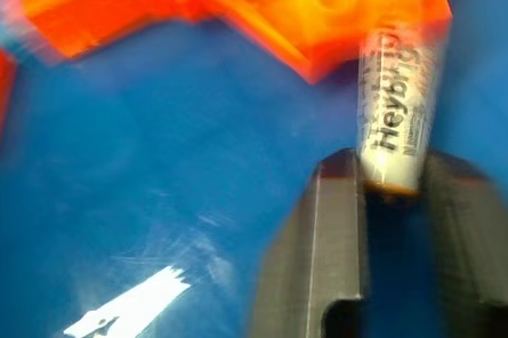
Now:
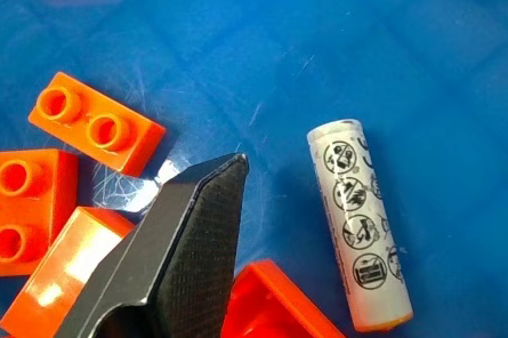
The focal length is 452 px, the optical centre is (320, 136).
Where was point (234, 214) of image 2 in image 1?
on the gripper
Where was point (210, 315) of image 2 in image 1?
on the gripper
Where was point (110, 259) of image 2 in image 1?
on the gripper
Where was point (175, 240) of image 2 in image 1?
on the gripper
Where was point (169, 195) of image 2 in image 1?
on the gripper
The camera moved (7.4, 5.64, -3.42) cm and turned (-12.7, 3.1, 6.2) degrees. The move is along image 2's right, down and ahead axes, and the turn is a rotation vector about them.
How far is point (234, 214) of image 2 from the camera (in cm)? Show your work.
In image 1: it moves with the camera, so can't triangulate
Depth ≈ 9.0 cm
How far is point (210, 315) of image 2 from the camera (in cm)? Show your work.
In image 1: it moves with the camera, so can't triangulate
Depth ≈ 7.5 cm
